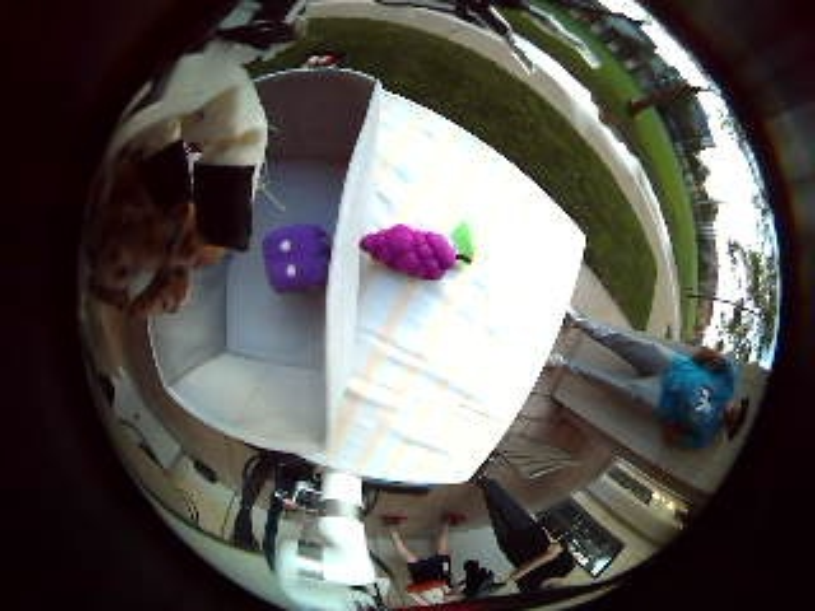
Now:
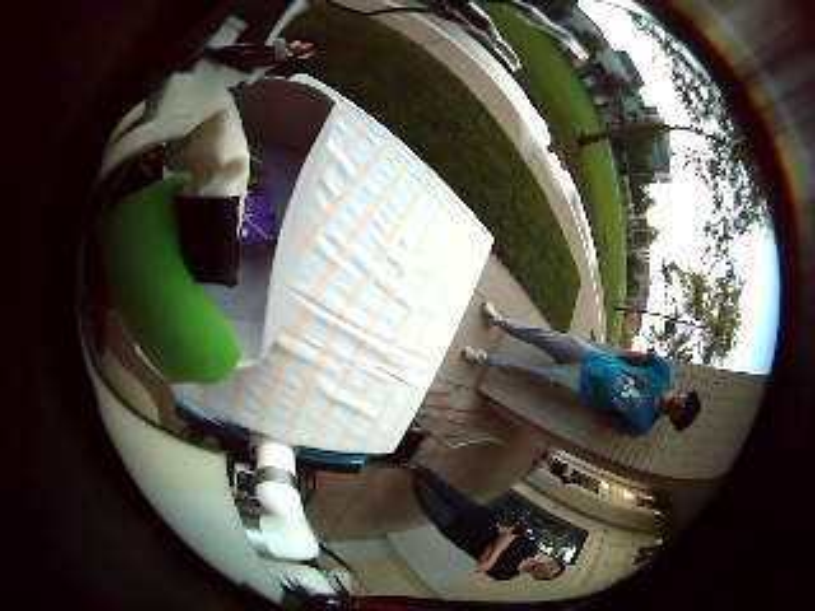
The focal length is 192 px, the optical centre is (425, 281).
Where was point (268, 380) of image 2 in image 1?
[337, 422]
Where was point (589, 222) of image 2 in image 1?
[658, 199]
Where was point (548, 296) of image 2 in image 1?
[627, 289]
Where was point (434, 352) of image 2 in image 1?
[523, 382]
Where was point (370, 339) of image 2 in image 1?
[454, 378]
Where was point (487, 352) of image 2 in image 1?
[566, 358]
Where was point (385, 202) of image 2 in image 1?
[460, 208]
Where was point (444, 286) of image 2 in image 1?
[537, 304]
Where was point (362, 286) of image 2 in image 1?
[443, 316]
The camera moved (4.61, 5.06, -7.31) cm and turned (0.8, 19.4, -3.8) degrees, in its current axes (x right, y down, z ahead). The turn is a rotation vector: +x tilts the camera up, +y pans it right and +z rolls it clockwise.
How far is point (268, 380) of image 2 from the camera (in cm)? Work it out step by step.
In image 1: (337, 422)
Lens distortion: too large to triangulate
Depth by eye ≈ 26.9 cm
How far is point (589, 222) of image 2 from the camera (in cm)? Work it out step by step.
In image 1: (658, 199)
Lens distortion: too large to triangulate
Depth by eye ≈ 319.0 cm
